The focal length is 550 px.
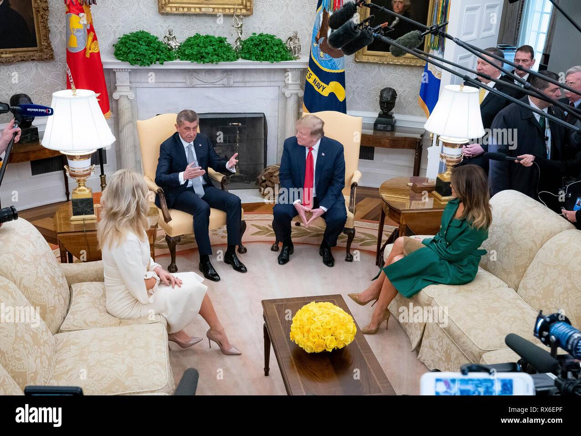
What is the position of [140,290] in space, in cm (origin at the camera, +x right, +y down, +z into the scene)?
(-87, 42, 316)

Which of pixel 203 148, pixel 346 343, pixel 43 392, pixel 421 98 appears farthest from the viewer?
pixel 421 98

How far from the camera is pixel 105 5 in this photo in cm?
607

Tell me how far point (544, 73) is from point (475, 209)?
151 cm

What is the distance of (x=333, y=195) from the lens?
4900mm

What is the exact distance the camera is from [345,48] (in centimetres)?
207

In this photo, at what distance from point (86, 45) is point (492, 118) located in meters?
4.15

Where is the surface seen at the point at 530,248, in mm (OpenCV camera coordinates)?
(1588, 203, 3626)

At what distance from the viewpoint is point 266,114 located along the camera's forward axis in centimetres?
680

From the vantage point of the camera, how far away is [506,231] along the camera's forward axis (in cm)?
384

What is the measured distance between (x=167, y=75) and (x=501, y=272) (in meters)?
4.30

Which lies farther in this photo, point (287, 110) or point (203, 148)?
point (287, 110)

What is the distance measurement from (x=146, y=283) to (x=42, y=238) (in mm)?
739

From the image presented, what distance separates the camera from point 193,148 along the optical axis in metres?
4.90

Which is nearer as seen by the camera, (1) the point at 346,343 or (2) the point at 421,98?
(1) the point at 346,343

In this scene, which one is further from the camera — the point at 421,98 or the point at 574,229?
the point at 421,98

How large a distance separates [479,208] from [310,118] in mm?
1821

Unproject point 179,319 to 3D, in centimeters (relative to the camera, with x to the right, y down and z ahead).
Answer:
(-68, 62, 337)

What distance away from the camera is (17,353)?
251cm

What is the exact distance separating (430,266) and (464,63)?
2727 mm

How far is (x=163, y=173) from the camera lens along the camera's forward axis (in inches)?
186

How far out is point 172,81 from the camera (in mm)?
6359

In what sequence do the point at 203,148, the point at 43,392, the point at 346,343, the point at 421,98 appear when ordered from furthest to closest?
1. the point at 421,98
2. the point at 203,148
3. the point at 346,343
4. the point at 43,392
